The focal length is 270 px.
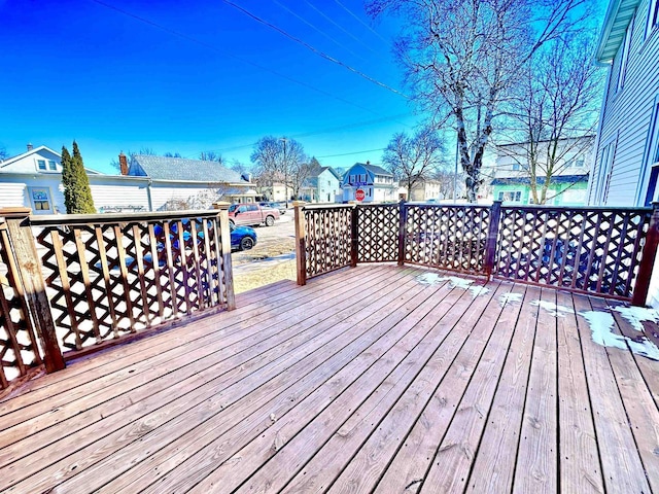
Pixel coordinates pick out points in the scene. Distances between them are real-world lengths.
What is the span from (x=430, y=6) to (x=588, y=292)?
6.08m

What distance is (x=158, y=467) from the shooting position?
3.82ft

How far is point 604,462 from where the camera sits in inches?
45.3

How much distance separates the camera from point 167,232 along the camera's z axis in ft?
7.59

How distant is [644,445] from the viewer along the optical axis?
4.04ft

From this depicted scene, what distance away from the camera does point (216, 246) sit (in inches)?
106

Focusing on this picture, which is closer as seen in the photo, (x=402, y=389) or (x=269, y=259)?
(x=402, y=389)

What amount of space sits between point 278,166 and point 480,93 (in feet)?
94.9

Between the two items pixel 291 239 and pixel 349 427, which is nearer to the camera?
pixel 349 427

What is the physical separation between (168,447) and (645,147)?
19.8ft

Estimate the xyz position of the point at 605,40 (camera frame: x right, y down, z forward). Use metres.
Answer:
(5.86, -4.37, 5.68)

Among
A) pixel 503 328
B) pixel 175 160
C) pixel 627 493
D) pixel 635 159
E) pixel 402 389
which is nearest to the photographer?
pixel 627 493

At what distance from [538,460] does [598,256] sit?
318 centimetres

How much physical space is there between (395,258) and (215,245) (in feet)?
9.83

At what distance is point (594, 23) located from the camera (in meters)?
5.65

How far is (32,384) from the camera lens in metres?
1.74

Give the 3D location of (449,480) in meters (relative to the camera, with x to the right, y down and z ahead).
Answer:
(0.49, 0.95, 1.09)

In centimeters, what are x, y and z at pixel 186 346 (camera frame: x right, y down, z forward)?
(-116, 81, 218)

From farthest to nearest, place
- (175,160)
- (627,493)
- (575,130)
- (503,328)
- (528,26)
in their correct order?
(175,160) → (575,130) → (528,26) → (503,328) → (627,493)

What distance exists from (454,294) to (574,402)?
1.73 meters

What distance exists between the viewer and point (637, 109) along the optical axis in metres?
4.10

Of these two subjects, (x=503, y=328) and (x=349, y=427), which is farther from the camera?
(x=503, y=328)

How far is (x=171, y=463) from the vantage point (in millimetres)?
1182
